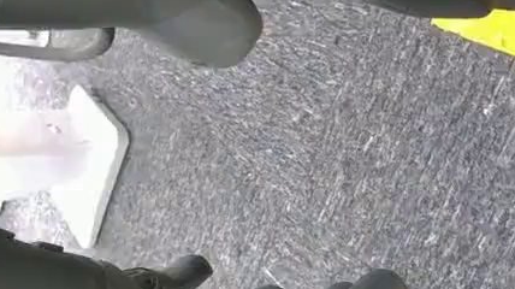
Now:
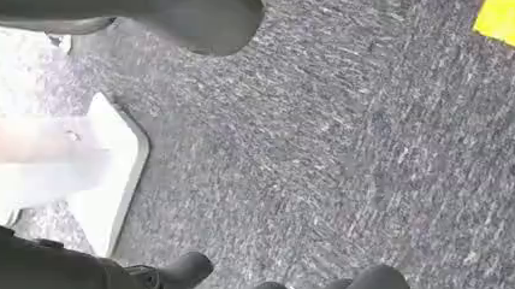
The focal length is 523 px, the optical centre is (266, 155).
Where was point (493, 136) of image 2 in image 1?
[450, 125]
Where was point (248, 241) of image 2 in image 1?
[225, 228]
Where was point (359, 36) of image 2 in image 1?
[326, 29]
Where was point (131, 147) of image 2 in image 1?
[111, 139]
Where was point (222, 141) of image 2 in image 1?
[198, 132]
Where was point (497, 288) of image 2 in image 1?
[454, 267]
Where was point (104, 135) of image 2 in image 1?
[84, 128]
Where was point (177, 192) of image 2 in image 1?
[157, 182]
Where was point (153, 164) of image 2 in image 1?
[133, 155]
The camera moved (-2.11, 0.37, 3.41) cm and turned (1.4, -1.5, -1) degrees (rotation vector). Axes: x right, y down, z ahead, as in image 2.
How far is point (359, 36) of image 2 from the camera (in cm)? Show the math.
Match in image 1: (326, 29)
Lens distortion: small
With the camera's turn undone = (326, 29) rotated by (-1.4, 1.5, 1) degrees = (342, 43)
Parallax in x = 342 - 359 = -17 px
Pixels from centre = 342 - 266 = 76 px
Depth = (focal length * move right - pixels from centre * move ahead) / parallax = (523 * (-2.11) - 76 * 3.41) / (-17) = (-1103.53 - 259.16) / (-17) = -1362.69 / (-17) = 80.2 cm
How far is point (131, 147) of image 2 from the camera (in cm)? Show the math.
Match in image 1: (111, 139)
Lens distortion: small
With the camera's turn undone = (111, 139) rotated by (-1.4, 1.5, 1) degrees = (126, 149)
Parallax in x = 126 - 131 = -5 px, too small to triangulate
Depth by eye ~ 125.7 cm
